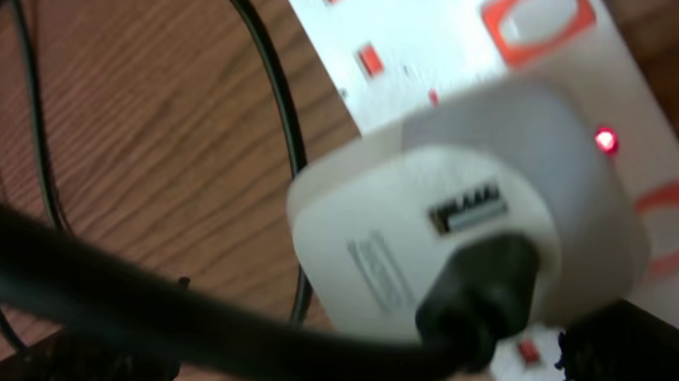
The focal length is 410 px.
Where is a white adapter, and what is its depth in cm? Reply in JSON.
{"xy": [489, 166], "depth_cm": 6.6}
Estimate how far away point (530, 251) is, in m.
0.063
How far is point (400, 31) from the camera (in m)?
0.102
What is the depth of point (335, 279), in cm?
8.5
